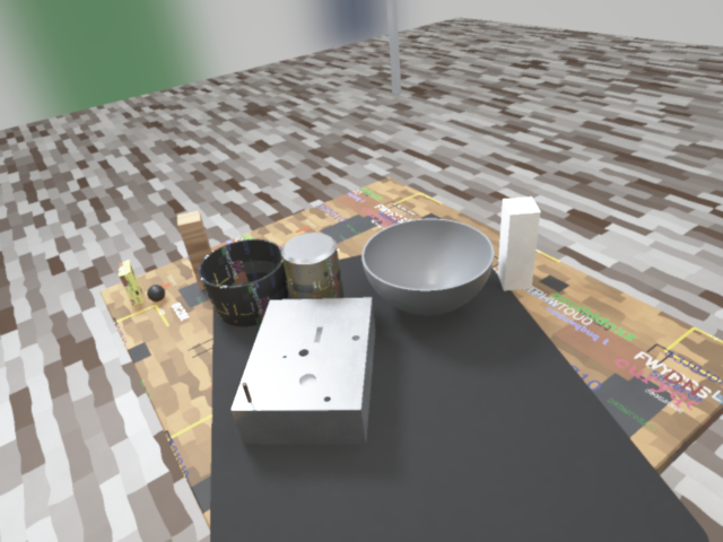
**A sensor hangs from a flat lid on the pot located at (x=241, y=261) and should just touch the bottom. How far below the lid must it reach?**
0.070 m

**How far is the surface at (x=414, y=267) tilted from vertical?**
45°

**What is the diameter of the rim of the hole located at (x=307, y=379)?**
0.020 m

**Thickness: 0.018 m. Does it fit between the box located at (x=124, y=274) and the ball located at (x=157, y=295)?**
No

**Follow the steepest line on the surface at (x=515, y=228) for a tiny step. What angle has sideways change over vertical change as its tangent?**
0°

